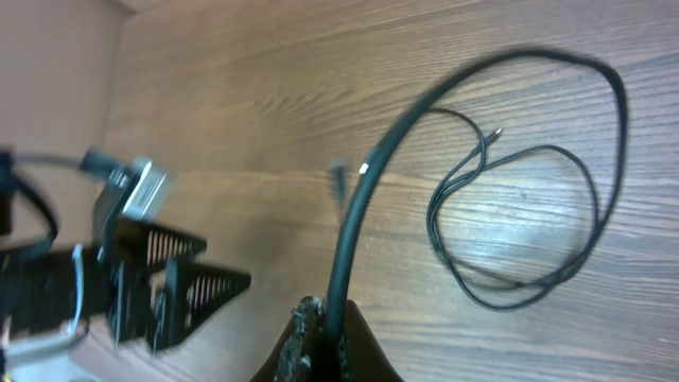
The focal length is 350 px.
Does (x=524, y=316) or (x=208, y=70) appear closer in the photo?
(x=524, y=316)

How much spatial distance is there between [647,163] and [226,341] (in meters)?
0.579

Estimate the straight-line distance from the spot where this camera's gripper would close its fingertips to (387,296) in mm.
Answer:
347

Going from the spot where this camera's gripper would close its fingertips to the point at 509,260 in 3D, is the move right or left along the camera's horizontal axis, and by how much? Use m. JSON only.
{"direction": "right", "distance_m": 0.183}

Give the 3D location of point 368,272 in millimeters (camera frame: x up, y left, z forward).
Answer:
(-106, -41, 439)

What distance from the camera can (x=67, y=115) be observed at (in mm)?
766

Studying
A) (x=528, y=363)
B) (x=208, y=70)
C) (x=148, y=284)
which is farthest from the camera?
(x=208, y=70)

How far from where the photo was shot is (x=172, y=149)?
26.58 inches

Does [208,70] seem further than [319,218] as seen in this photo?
Yes

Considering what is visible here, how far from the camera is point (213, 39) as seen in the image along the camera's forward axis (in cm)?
65.7

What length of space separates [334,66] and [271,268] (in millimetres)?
316

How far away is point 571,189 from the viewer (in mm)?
342

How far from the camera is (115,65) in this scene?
83.6 centimetres

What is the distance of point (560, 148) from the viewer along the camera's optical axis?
13.83 inches

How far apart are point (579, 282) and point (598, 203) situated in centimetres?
7.9

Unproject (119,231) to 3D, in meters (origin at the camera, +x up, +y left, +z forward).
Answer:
(-0.035, 0.176, 0.277)

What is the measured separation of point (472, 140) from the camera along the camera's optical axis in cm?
39.6

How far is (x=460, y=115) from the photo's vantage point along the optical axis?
0.405 meters

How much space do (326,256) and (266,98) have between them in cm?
27.8

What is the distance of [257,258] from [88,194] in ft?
1.783

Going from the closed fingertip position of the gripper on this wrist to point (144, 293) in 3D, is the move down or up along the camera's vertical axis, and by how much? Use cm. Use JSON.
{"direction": "down", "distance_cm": 4.0}

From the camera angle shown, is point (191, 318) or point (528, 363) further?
point (528, 363)

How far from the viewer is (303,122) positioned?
521 millimetres

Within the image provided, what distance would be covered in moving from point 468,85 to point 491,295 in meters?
0.240

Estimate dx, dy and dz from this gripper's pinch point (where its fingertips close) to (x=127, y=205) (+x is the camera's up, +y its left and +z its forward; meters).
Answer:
(0.023, 0.149, 0.150)

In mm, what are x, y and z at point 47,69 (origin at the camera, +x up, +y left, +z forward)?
(256, 619, 729)

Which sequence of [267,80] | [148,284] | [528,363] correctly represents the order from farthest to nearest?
[267,80] > [528,363] > [148,284]
